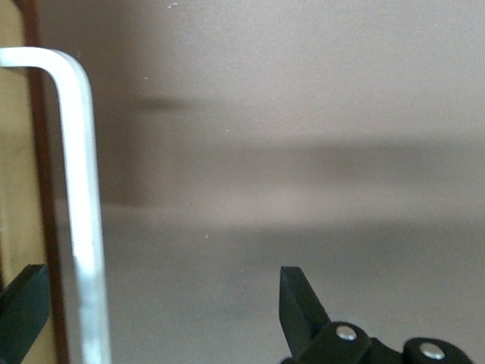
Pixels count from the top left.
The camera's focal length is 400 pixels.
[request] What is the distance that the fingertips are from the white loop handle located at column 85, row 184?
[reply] Roughly 5.1cm
